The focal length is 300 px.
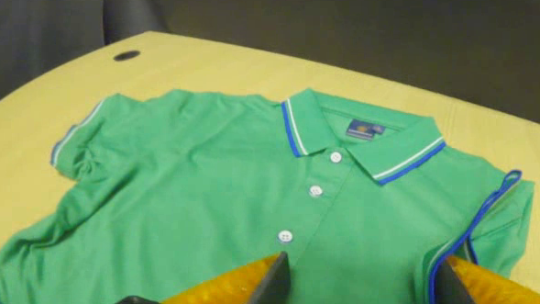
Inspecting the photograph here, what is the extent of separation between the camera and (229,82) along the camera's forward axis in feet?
1.26

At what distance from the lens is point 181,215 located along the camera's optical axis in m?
0.20

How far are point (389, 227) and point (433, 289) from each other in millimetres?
63

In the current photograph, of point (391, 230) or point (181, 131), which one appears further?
point (181, 131)

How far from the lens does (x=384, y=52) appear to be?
0.36m

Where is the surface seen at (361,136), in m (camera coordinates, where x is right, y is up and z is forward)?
(0.085, 0.016, 0.264)

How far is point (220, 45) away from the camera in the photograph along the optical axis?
512 millimetres

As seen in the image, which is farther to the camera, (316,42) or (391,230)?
(316,42)

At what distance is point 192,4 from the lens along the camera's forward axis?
0.49 m

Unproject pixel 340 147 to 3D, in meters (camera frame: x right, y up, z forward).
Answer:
(0.060, 0.004, 0.246)

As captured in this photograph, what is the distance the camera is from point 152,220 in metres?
0.20

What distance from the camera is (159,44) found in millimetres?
552

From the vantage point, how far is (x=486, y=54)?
27.0 cm

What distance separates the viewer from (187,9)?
0.51m

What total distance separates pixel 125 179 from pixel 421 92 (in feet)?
1.23

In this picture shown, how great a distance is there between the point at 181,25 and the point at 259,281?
0.59 m

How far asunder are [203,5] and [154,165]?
15.53 inches

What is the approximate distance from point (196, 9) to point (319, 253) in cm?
52.5

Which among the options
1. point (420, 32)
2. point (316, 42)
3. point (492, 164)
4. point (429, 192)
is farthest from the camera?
point (316, 42)

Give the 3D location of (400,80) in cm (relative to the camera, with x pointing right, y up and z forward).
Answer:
(17.9, 11.5, 37.4)

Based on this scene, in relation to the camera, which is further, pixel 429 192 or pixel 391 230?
pixel 429 192

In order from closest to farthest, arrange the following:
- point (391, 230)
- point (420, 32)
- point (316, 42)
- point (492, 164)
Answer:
point (391, 230) < point (492, 164) < point (420, 32) < point (316, 42)

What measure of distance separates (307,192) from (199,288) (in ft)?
0.40
